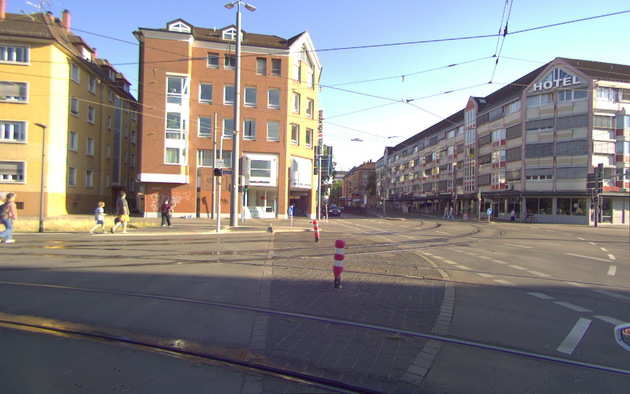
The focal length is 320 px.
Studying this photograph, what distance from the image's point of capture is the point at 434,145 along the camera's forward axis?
66.7 m

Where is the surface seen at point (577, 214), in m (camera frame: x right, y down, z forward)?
(31.35, 1.81, 38.98)

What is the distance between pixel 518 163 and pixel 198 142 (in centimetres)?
4018

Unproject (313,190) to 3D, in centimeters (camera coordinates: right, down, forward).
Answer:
(-41, -98, 3728)

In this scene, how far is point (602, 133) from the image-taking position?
38.9 m

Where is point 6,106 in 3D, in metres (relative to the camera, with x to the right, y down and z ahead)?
(-26.69, -7.64, 27.72)

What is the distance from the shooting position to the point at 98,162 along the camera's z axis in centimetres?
3688

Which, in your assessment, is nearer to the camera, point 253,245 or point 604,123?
point 253,245

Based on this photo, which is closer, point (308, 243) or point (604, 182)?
point (308, 243)

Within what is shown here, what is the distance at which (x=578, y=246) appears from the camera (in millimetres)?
11744

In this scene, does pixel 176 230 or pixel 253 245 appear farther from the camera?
pixel 176 230

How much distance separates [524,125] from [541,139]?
260cm

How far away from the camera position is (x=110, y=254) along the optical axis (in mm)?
8052

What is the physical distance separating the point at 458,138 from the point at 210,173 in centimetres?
4471

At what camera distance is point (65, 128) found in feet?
101

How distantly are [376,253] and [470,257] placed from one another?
2.52 metres

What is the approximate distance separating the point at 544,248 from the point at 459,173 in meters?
50.0

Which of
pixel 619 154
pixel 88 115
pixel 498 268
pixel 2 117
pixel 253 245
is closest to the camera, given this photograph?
pixel 498 268

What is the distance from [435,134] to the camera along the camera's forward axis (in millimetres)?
66363

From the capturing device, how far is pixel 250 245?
1040cm

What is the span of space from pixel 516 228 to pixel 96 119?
4237 centimetres

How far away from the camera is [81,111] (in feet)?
109

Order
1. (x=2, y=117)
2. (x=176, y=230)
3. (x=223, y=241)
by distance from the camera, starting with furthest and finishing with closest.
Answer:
1. (x=2, y=117)
2. (x=176, y=230)
3. (x=223, y=241)
